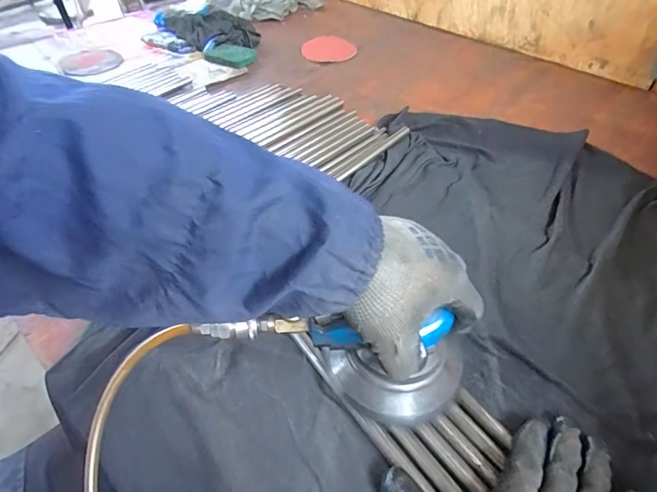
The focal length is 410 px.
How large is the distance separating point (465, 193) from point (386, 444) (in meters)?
0.332

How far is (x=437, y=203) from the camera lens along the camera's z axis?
52.7 centimetres

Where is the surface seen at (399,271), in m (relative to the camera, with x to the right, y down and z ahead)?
(0.042, 0.015, 0.243)

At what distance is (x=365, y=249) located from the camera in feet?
0.760

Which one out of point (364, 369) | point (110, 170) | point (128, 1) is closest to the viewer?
point (110, 170)

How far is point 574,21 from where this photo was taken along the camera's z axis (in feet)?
2.477

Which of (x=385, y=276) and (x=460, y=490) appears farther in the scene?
(x=460, y=490)

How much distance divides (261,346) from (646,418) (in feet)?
1.085

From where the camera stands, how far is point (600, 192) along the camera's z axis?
1.729 ft

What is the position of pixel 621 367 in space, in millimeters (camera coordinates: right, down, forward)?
(261, 109, 366)

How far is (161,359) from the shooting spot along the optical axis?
0.376 meters

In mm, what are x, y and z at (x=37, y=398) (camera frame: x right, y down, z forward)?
(-794, 416, 1119)

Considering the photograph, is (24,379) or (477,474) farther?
(24,379)

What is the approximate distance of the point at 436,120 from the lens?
2.171ft

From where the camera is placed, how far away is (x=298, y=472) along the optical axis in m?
0.311

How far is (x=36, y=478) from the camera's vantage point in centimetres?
43.8

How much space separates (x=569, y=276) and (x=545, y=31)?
1.980ft

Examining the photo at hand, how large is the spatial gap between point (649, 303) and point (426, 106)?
45.5cm

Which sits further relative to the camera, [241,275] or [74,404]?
[74,404]

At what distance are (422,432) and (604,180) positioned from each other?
43.8cm

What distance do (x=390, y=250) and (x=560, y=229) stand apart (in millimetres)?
336

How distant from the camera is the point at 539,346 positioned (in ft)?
1.263

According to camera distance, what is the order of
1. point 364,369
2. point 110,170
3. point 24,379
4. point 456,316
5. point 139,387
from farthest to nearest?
point 24,379
point 139,387
point 364,369
point 456,316
point 110,170
